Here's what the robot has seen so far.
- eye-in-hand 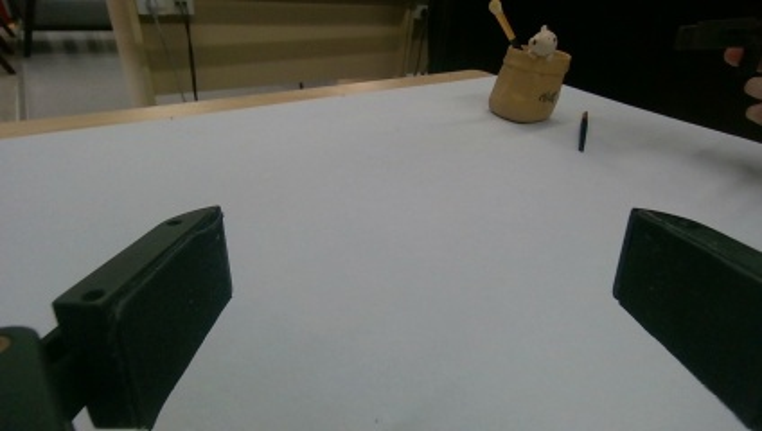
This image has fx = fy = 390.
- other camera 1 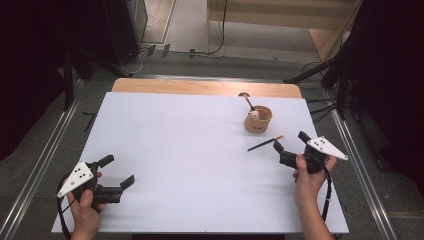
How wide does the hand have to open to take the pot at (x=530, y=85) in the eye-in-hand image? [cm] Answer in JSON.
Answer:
{"value_cm": 8}
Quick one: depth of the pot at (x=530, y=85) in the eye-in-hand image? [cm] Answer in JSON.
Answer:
{"value_cm": 44}
